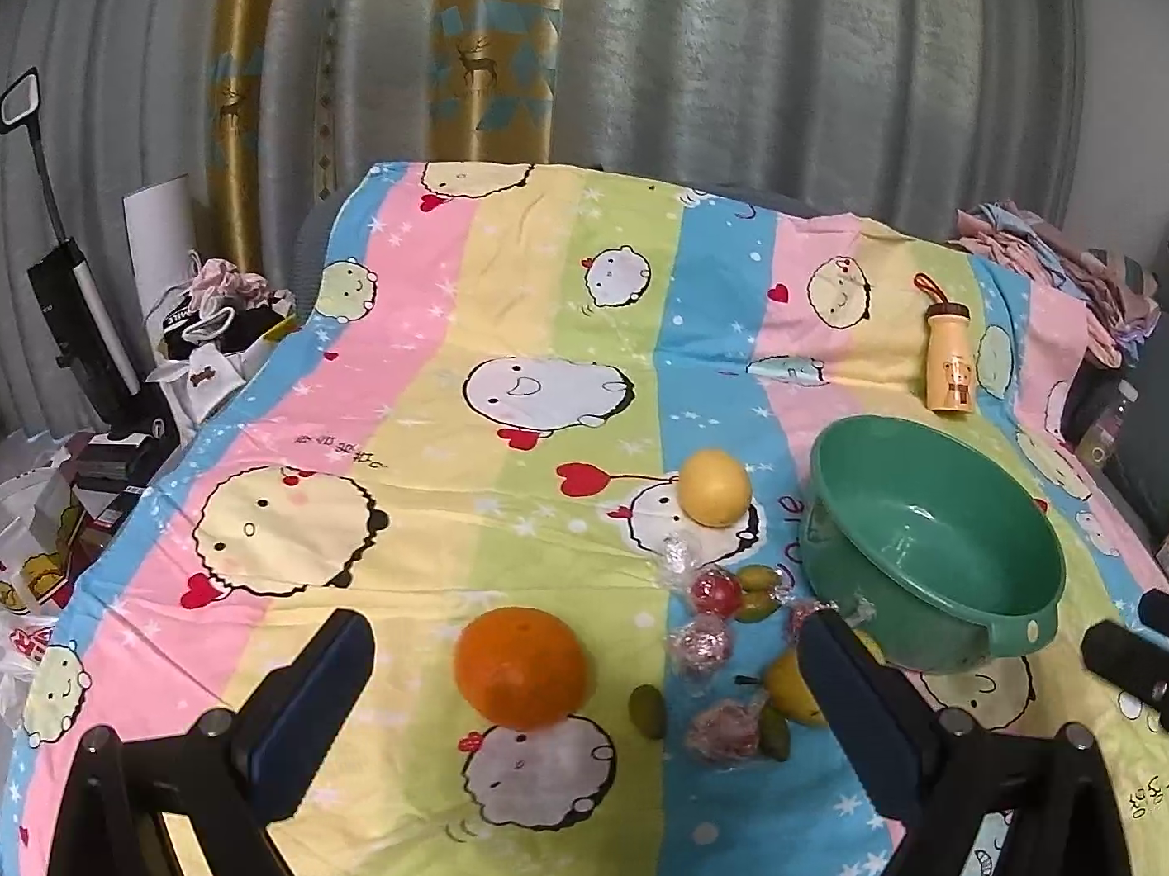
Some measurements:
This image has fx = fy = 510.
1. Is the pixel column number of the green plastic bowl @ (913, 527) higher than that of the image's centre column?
Yes.
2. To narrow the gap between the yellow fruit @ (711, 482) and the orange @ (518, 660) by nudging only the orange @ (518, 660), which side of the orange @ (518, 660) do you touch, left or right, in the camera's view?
Left.
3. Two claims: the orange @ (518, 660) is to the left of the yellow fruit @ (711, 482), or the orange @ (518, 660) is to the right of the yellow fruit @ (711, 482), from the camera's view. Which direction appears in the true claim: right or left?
Left.
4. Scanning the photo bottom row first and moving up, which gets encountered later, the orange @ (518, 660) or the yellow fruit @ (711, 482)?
The yellow fruit.
